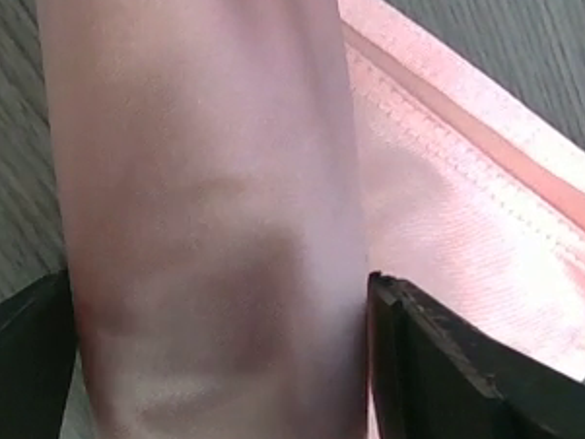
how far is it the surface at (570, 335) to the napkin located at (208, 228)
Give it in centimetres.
11.8
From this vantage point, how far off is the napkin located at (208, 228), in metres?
0.117
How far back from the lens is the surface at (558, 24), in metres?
0.169
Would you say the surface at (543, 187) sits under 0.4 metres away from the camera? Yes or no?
yes
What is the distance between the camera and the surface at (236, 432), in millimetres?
125
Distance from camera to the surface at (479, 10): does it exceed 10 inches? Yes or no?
no
